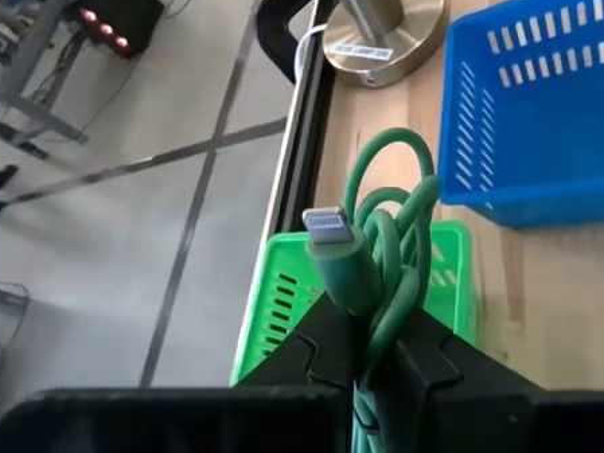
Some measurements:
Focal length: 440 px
**Question:** Could you estimate how far the point at column 221, row 90 is from the camera?
**Answer:** 2228 mm

**Question:** Tell me the distance from the viewpoint to the white-tipped connector at column 330, row 230.
**Answer:** 74 mm

**Question:** What depth would a depth sensor at the camera report for the point at column 73, row 444?
**Answer:** 37 mm

**Question:** camera to the point at column 47, row 328 longer than camera to the green basket at column 277, row 312?
**Answer:** yes

**Question:** How far from the white-tipped connector at column 330, row 230 is the green basket at column 277, row 312?
**Answer:** 174 mm

